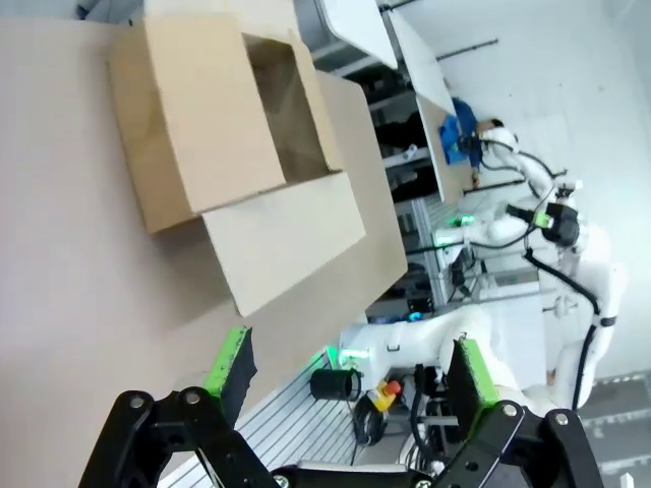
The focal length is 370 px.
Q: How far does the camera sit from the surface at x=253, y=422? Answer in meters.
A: 0.680 m, roughly.
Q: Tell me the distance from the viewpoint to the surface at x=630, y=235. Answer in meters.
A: Somewhere near 2.542 m.
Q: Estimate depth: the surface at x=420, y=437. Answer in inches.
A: 42.8 in.
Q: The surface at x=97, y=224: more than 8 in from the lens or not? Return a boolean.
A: True
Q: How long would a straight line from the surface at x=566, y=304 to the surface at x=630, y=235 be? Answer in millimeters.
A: Around 962 mm.
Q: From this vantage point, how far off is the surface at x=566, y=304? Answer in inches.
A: The depth is 103.0 in.
